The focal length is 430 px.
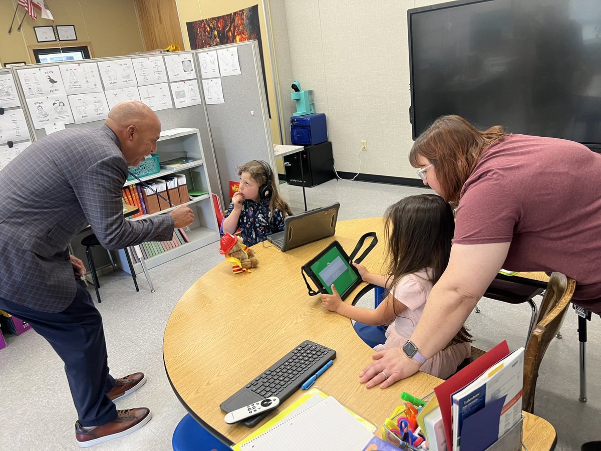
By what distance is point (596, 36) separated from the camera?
2.62m

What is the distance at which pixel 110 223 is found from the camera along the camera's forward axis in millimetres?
1609

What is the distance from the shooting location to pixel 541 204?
1109 millimetres

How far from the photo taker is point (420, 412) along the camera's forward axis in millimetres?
759

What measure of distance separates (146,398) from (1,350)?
129 centimetres

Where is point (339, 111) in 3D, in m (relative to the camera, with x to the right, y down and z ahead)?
(0.47, -1.37, 5.20)

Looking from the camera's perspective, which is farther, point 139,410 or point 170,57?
point 170,57

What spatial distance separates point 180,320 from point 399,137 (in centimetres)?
372

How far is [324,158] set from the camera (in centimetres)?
541

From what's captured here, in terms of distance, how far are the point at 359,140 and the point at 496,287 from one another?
3.54 metres

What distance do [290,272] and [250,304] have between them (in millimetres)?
274

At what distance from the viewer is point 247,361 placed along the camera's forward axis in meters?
1.28

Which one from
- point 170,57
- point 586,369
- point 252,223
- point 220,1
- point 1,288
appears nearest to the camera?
point 1,288

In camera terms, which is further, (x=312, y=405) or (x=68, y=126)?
(x=68, y=126)

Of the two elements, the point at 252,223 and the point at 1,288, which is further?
the point at 252,223

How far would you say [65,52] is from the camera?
646cm

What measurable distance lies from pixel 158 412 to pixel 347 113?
13.0ft

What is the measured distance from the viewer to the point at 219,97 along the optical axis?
393 cm

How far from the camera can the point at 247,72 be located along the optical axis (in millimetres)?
3605

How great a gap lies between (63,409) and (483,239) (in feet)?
7.22

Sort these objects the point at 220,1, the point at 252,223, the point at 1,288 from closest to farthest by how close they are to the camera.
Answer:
1. the point at 1,288
2. the point at 252,223
3. the point at 220,1

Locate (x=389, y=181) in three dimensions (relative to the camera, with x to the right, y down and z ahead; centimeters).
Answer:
(104, -52, 502)

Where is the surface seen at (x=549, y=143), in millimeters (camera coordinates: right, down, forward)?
(688, -226, 1185)
